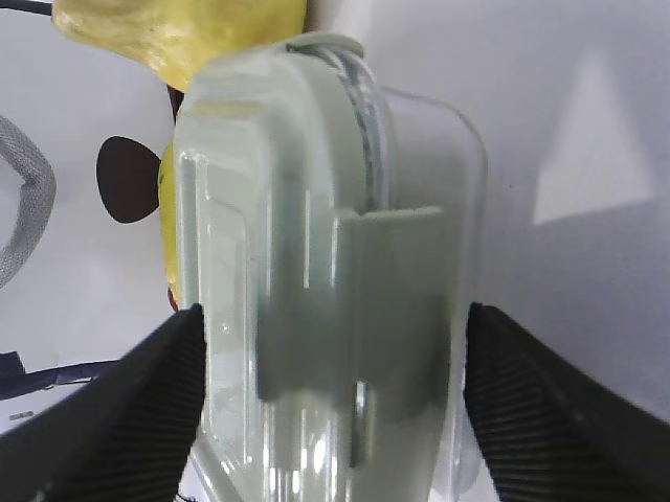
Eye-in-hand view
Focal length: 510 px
> Give me the depth of the lunch box located at (315, 209).
Depth: 96 millimeters.
> Give me the depth of pixel (275, 165).
Depth: 99 millimeters.
> Give me the depth of the pear located at (179, 31).
Depth: 174 millimeters.
> Give me the depth of pixel (1, 153).
Depth: 256 millimeters.
> Give me the depth of pixel (41, 172).
Depth: 261 millimeters.
> Give me the depth of pixel (275, 305).
Depth: 105 millimeters.
> Distance from the lunch box located at (315, 209) to the pear located at (179, 31)?
Approximately 112 millimeters.
> How far is pixel (275, 305) to pixel (233, 210)?
I'd say 29 millimeters.
